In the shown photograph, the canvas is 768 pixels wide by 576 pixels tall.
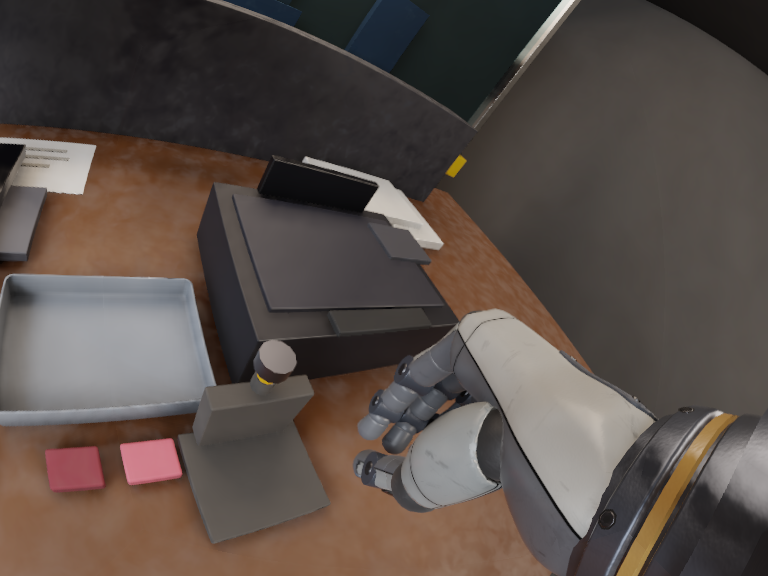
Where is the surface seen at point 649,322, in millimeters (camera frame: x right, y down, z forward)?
(1527, 198, 1657)

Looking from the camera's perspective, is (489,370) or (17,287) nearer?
(489,370)

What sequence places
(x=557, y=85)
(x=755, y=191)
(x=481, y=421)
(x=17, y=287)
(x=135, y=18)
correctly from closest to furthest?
(x=481, y=421)
(x=17, y=287)
(x=135, y=18)
(x=755, y=191)
(x=557, y=85)

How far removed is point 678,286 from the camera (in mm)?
1532

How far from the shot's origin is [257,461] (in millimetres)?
286

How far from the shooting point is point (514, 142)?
2.300 metres

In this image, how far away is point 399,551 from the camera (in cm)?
29.8

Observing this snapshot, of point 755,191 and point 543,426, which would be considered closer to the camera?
point 543,426

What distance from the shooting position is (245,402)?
0.789ft

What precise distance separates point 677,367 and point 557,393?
2.204 m

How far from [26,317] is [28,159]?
310 mm

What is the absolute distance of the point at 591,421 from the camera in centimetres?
6.5

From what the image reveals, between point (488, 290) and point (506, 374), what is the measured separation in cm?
82.3

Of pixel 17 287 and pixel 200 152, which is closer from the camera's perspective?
pixel 17 287

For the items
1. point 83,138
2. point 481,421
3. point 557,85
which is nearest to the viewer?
point 481,421

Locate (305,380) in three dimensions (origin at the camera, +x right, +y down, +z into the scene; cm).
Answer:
(-6.5, 7.7, 28.6)

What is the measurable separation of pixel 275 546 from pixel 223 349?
206mm

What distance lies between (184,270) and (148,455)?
0.242 m

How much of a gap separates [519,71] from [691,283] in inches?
57.71

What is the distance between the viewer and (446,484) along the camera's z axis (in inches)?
3.68

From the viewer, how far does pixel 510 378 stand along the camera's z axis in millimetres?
94

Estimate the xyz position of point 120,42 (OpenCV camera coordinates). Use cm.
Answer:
(-42.9, -40.0, 37.0)

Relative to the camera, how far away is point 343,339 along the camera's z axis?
355 mm
